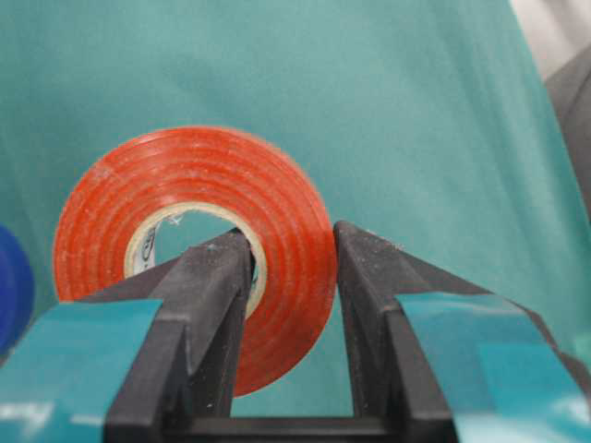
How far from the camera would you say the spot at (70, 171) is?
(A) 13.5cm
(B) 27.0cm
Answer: B
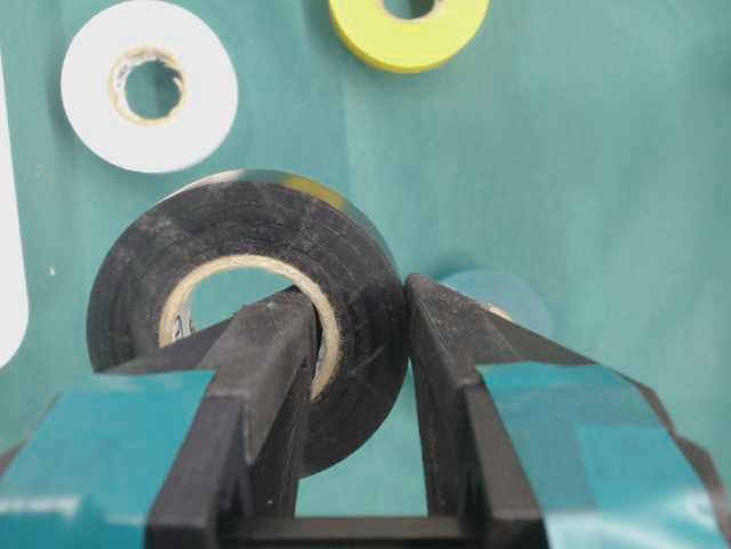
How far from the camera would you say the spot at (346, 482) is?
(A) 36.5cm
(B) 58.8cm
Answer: A
